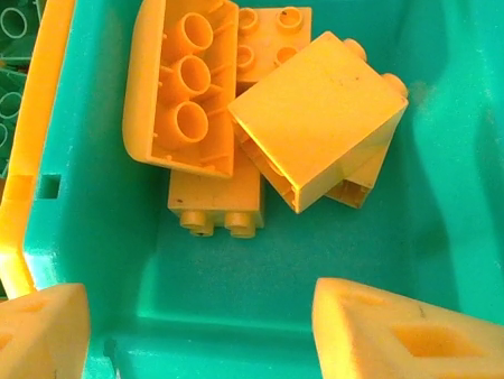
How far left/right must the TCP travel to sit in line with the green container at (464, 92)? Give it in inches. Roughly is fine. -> I'd say 3 in to the right.
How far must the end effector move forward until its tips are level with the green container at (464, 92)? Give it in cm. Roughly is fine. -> Roughly 4 cm ahead of the tips.
